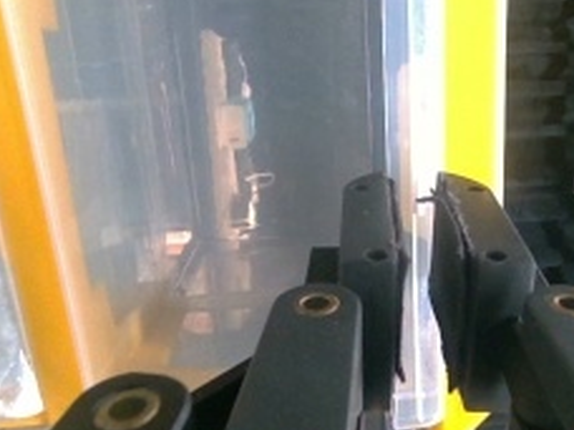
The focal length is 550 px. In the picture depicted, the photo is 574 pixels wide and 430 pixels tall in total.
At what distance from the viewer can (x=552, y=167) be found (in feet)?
6.664

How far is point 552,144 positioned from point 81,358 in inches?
86.55

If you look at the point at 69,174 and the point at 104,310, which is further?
the point at 104,310

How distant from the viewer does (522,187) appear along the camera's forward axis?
2.064m

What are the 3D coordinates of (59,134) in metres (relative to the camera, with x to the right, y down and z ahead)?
(-0.044, -0.016, 0.115)

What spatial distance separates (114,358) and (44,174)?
0.053 metres

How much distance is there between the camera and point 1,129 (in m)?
0.124

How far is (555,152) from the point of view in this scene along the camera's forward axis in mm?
2017

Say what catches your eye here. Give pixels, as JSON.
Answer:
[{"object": "drawer", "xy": [409, 157]}, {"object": "yellow frame bar", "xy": [474, 28]}]

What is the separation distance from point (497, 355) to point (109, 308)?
102 millimetres

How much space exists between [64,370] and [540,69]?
7.242ft

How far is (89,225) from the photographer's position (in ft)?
0.439

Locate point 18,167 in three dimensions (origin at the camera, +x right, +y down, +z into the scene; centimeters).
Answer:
(-5.6, -1.0, 12.6)

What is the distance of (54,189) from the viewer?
0.131 metres

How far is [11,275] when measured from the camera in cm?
13.3

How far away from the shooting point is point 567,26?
1940mm
